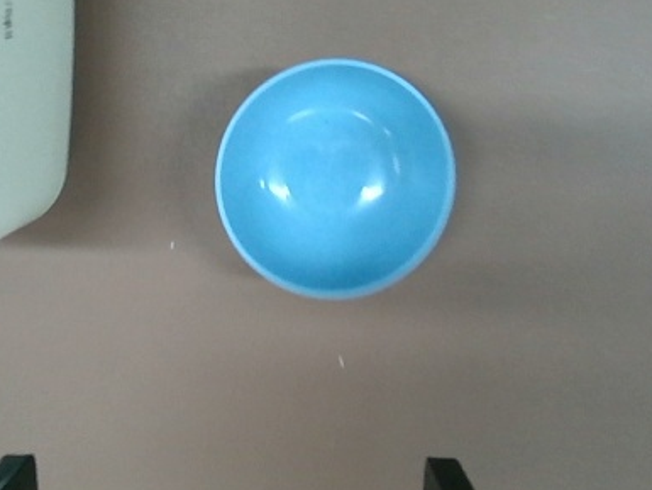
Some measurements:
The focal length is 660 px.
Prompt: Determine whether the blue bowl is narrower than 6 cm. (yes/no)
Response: No.

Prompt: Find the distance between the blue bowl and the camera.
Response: Around 40.3 cm.

